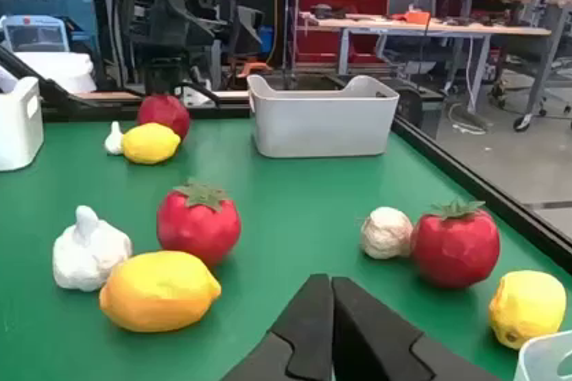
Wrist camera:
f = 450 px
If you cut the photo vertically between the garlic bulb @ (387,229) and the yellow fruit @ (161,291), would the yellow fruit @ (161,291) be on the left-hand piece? yes
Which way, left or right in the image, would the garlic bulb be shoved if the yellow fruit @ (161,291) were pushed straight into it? right
